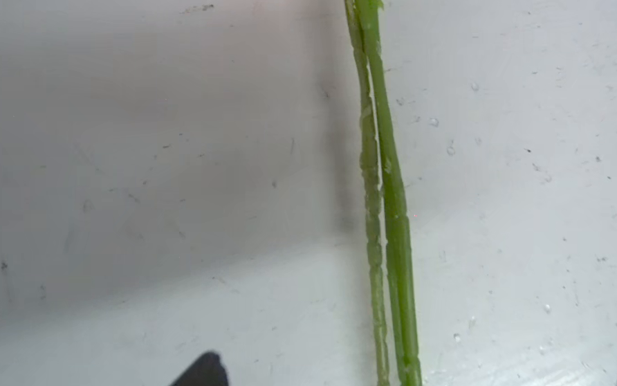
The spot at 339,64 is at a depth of 20.5 cm.
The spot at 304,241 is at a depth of 20.2 cm.
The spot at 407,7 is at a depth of 20.8 cm.
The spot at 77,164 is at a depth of 19.9 cm.
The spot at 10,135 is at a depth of 19.8 cm.
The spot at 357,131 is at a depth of 20.5 cm.
